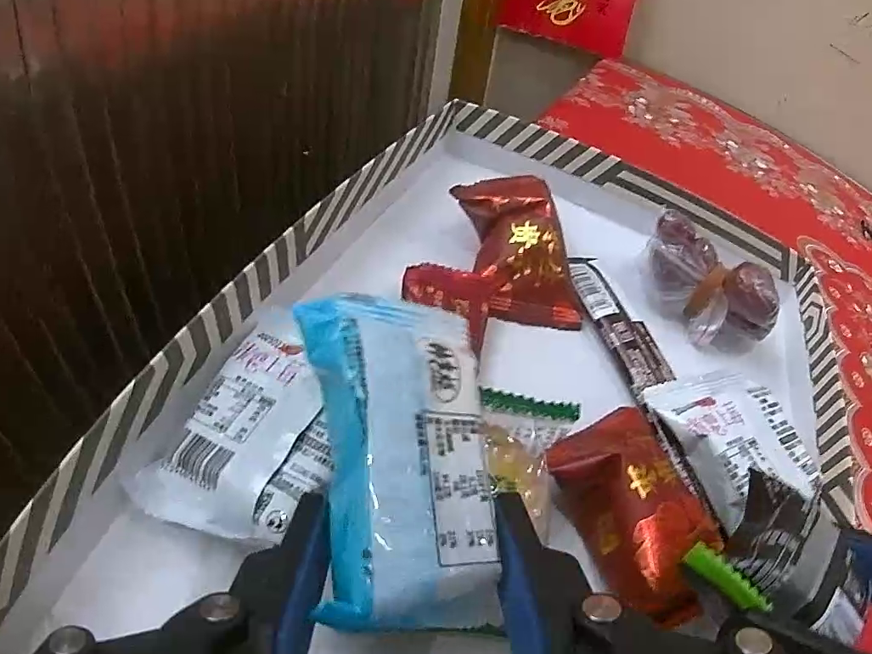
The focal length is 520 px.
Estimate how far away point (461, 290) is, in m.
0.195
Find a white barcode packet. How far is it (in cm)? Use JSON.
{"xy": [728, 423], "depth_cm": 15.5}
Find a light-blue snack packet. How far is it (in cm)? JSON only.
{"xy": [413, 510], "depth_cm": 9.7}
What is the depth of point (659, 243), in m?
0.202
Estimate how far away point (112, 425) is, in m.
0.124
